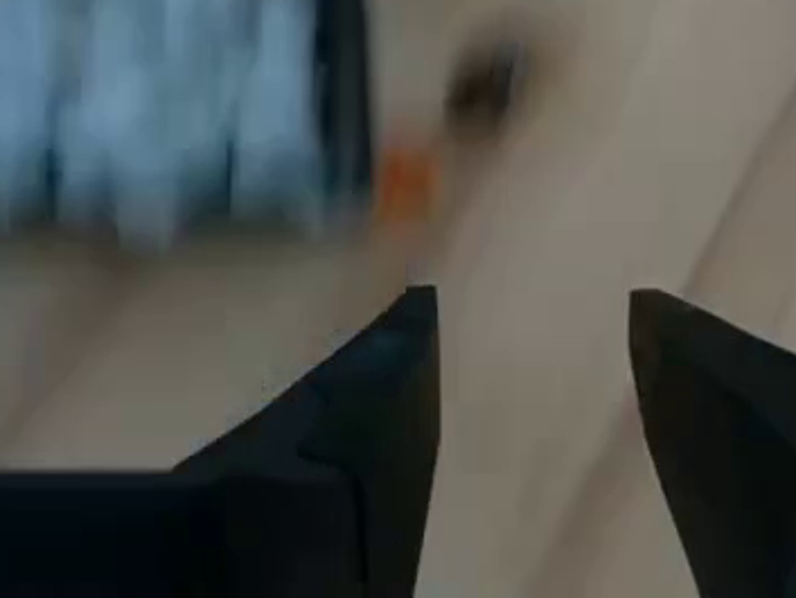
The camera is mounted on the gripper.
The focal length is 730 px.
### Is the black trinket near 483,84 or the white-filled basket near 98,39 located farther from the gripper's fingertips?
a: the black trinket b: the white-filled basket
b

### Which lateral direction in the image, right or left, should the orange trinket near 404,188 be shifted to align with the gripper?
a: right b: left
a

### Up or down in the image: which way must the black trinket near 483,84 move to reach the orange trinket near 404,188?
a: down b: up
a

